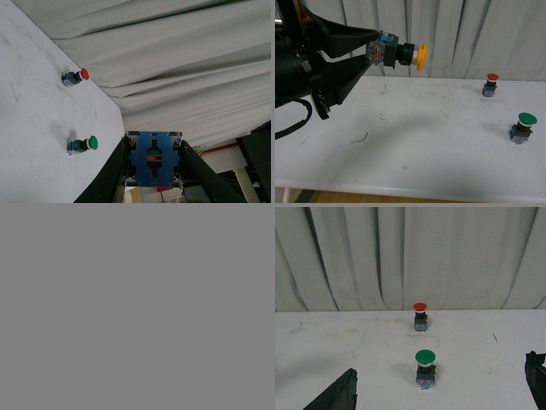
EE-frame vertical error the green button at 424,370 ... 208 millimetres down
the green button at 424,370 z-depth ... 398 millimetres
